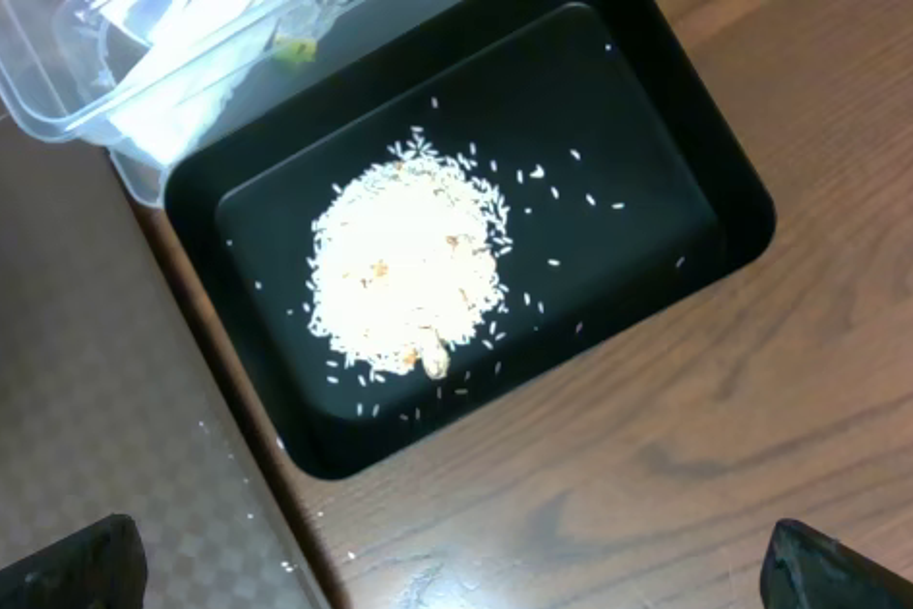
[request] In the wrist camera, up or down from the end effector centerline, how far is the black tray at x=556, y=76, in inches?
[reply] Up: 2.5 in.
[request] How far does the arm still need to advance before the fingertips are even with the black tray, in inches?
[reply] 12.2 in.
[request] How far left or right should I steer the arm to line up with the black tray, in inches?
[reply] Right: 2.4 in.
